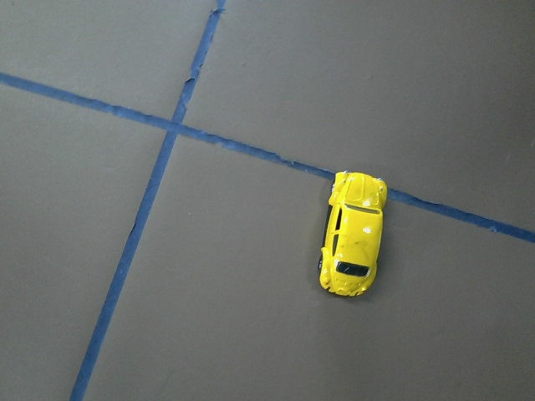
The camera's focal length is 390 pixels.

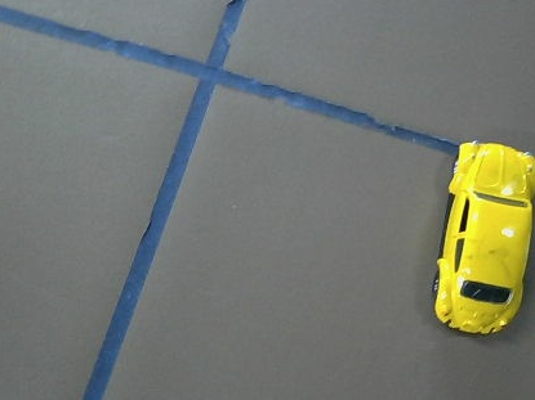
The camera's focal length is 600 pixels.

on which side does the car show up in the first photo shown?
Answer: right
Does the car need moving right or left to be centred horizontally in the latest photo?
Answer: left
